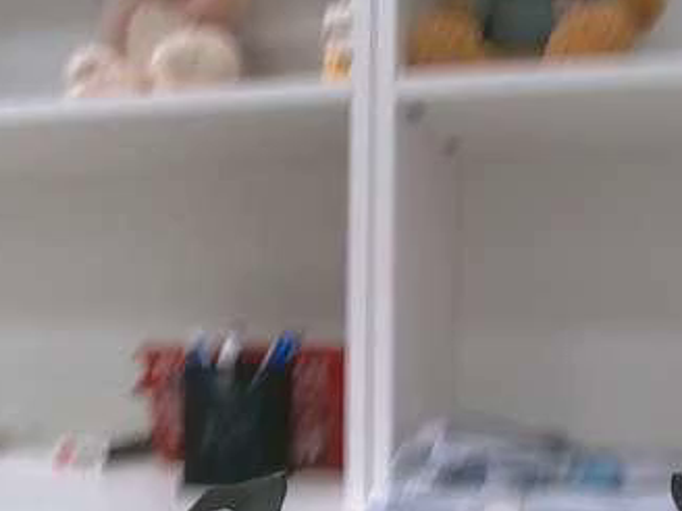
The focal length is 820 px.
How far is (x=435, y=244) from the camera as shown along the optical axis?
794mm

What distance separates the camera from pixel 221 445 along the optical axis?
2.189 ft

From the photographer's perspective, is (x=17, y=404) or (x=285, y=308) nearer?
(x=285, y=308)

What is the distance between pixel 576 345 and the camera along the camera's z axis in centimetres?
82.7

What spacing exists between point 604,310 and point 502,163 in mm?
192

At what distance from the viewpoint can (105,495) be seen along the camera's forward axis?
2.234ft

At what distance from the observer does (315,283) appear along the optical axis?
93.7cm

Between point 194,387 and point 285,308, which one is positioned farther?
point 285,308

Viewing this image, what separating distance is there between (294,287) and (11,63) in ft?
1.617

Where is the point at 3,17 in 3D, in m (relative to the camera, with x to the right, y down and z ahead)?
(-0.431, -0.305, 1.125)

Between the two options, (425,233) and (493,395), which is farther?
(493,395)

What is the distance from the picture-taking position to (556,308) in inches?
33.01

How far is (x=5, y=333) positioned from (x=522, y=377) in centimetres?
65.9

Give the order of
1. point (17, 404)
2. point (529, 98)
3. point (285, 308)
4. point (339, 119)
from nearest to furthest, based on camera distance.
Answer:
point (529, 98), point (339, 119), point (285, 308), point (17, 404)

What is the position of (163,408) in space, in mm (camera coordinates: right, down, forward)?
(-169, 148, 803)

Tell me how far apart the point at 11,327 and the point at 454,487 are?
0.699 meters

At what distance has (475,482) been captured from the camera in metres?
0.597

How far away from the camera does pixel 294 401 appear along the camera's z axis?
2.319 ft

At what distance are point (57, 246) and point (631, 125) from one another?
710 mm

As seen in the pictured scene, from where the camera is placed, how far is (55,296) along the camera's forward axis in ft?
3.475

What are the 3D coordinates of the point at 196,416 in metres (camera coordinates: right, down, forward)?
(-0.116, 0.132, 0.677)

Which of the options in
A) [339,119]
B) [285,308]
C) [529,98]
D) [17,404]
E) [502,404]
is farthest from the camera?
[17,404]

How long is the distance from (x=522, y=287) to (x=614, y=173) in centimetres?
15.3
